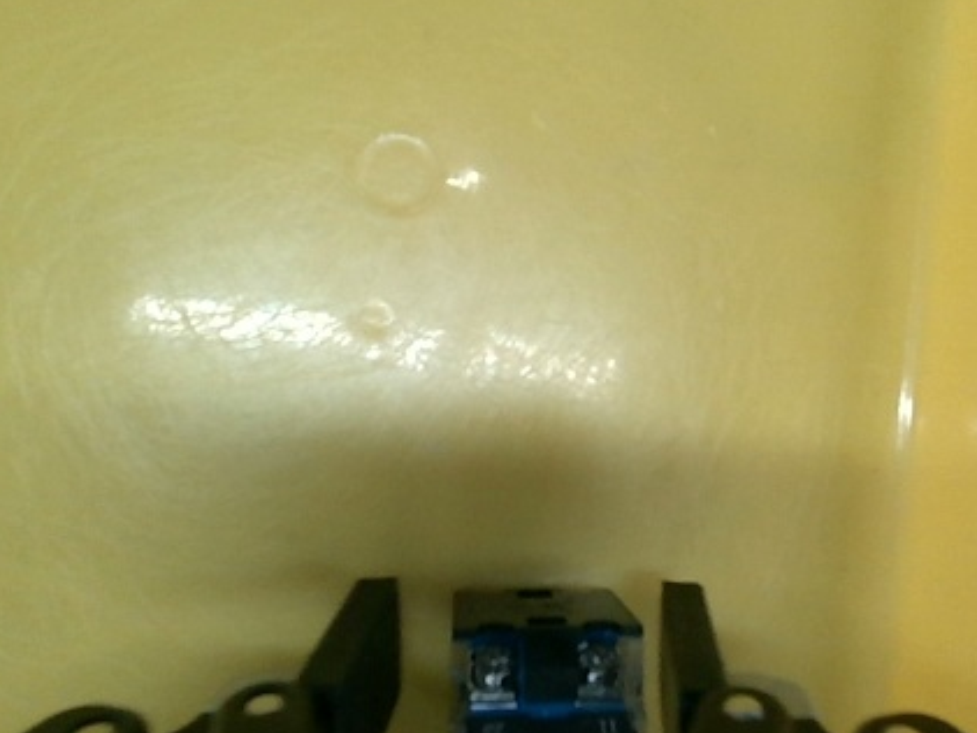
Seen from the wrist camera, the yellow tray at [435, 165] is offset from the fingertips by 2.0 centimeters to the left.
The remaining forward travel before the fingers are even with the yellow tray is 2.2 centimeters.
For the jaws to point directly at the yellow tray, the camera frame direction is up.
